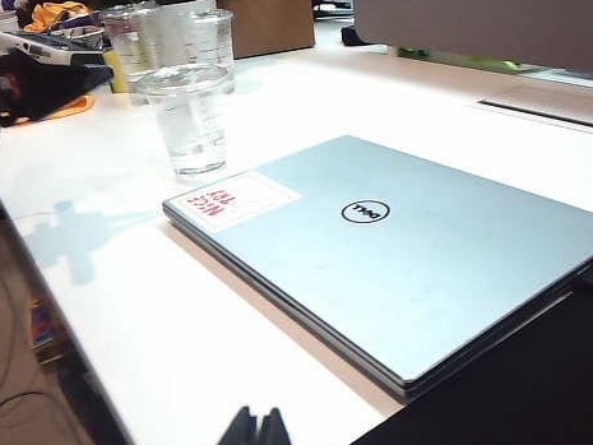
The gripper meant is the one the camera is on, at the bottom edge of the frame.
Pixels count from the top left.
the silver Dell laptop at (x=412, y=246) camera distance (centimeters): 42.1
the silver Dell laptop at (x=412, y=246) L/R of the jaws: right
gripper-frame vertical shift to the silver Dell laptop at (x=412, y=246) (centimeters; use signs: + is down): 16.3
